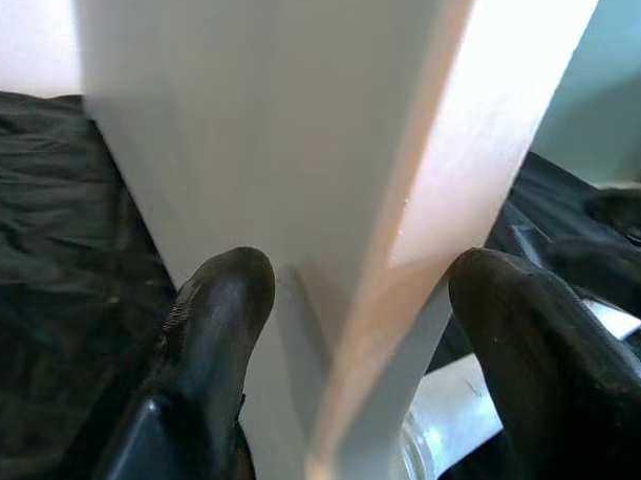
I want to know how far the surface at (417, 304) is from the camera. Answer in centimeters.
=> 10.0 cm
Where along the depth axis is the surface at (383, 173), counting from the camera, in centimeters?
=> 8.0 cm
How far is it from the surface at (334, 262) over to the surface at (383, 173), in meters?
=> 0.028 m
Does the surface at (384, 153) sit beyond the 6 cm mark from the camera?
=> yes
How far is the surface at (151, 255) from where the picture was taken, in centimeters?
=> 29.7 cm
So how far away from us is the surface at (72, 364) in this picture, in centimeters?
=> 21.6 cm
